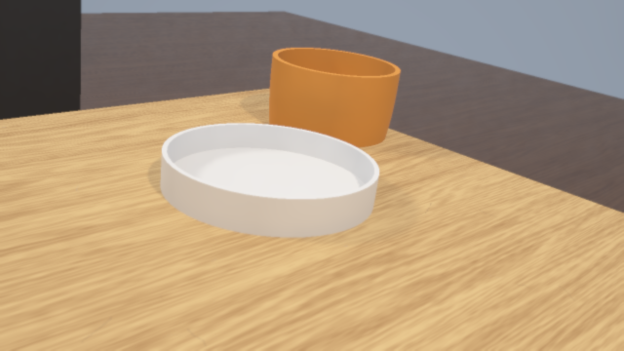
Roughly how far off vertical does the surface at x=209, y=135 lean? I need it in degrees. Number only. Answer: 1
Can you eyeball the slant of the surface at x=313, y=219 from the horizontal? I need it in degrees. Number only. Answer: 89
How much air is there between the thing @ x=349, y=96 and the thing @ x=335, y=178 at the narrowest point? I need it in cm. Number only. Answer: 3.4
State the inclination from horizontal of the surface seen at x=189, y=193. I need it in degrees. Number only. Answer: 89
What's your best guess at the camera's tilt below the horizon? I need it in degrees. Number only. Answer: 20
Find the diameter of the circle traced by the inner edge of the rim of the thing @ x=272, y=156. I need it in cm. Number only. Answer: 10.9
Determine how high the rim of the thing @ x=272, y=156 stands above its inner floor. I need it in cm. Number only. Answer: 1.5
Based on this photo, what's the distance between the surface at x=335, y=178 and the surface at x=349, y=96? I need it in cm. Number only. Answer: 7.7
